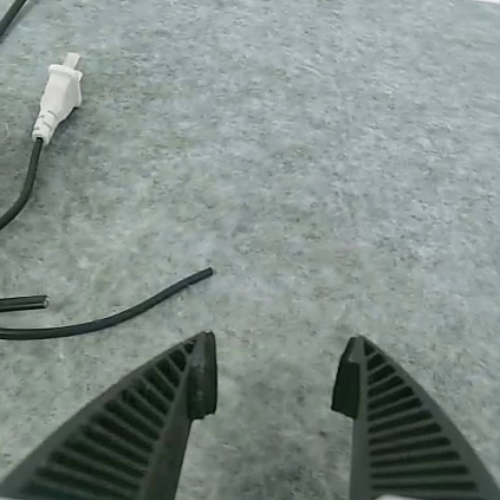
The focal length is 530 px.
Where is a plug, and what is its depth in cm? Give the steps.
Pixel: (60, 88)
Edges: (43, 94), (80, 104)
Size in pixels = sqrt((80 - 43)**2 + (104 - 94)**2) = 38 px
True size ~ 1.8 cm
Depth = focal length * true size / size in pixels = 530 * 1.8 / 38 = 25.1 cm
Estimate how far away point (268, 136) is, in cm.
27.9
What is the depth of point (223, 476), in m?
0.18
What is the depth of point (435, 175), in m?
0.28
